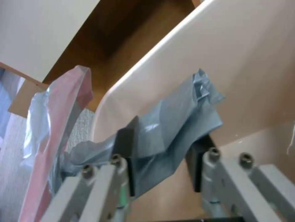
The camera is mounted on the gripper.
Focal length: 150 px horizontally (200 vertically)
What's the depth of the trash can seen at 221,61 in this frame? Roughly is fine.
21 cm
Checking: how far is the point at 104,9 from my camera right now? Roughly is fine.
60 cm
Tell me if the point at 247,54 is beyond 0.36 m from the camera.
no
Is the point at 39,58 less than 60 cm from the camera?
yes
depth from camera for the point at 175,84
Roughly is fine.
21 cm
